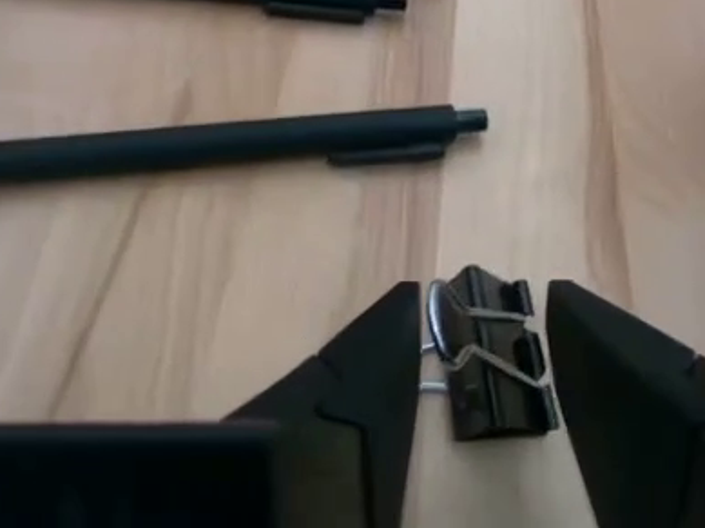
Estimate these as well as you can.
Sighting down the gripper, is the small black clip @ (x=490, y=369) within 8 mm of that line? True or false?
False.
